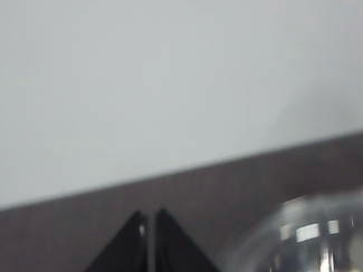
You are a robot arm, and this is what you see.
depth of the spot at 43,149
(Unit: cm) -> 77.2 cm
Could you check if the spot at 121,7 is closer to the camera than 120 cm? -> yes
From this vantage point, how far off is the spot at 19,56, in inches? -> 28.4 in
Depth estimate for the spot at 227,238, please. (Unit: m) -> 0.639 m
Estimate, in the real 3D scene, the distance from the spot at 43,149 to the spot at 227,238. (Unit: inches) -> 12.5 in
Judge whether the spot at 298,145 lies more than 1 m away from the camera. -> no
